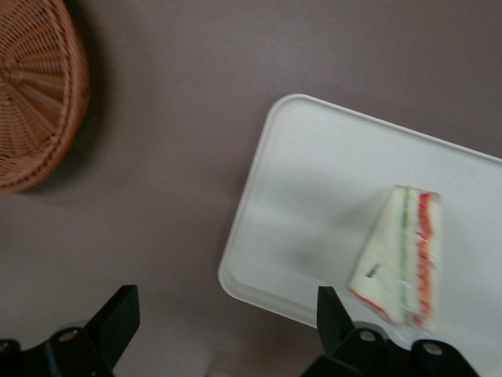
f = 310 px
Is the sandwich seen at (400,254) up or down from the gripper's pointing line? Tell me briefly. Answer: You'd move down.
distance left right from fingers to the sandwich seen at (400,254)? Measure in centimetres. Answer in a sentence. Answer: Relative to the jaws, the side-to-side position of the sandwich seen at (400,254) is 16.5 centimetres to the right.
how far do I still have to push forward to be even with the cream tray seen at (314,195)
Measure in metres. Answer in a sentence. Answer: The axial distance from the jaws to the cream tray seen at (314,195) is 0.201 metres.
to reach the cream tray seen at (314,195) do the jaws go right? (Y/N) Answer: Y
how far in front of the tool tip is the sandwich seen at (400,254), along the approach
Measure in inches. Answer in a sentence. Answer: The remaining forward travel before the fingers are even with the sandwich seen at (400,254) is 5.7 inches.
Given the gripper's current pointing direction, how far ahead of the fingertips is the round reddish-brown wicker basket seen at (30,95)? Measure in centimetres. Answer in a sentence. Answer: The approach-axis offset between the TCP and the round reddish-brown wicker basket seen at (30,95) is 23.7 centimetres.
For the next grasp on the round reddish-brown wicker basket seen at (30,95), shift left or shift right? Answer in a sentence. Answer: In the photo, the round reddish-brown wicker basket seen at (30,95) is found to the left of the gripper.
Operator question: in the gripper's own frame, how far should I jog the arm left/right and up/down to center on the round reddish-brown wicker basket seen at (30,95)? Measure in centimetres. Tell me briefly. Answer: You'd move 26.1 centimetres to the left and 13.5 centimetres up.
